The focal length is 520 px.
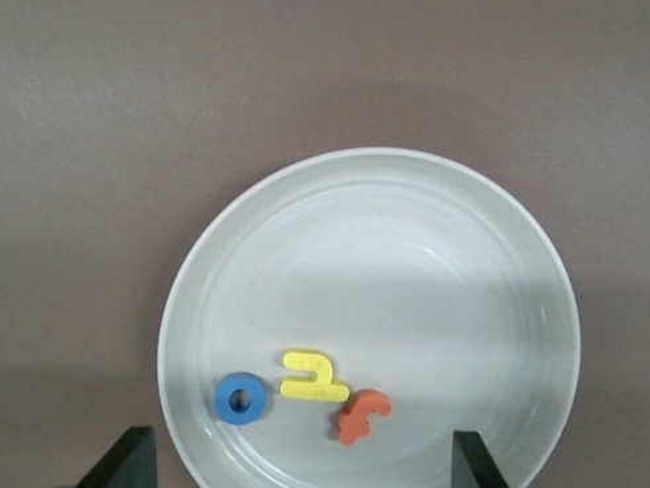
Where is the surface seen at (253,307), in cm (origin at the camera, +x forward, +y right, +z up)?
(25.0, -3.5, -3.1)

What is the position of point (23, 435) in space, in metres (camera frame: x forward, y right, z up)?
(0.257, -0.150, -0.095)

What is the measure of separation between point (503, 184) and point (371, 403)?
0.129 m

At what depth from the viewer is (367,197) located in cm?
24.6

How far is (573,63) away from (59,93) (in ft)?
0.822

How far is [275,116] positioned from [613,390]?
230 mm

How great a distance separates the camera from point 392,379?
25.9cm

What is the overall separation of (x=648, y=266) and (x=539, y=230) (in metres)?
0.081

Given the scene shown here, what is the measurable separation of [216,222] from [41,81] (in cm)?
10.9

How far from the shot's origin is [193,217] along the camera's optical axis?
0.252 m

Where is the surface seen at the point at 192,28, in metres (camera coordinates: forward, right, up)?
(0.245, -0.062, 0.101)

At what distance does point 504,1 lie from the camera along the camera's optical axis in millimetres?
252

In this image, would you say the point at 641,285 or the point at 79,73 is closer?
the point at 79,73

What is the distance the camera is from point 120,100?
24.6 cm

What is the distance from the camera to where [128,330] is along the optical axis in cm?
25.5

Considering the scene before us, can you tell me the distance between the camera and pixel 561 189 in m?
0.261

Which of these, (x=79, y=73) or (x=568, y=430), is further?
(x=568, y=430)

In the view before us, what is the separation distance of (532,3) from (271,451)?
259mm

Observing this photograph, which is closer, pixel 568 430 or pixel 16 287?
pixel 16 287

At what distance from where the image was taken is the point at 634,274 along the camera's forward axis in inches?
10.51

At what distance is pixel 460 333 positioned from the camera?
0.258 m
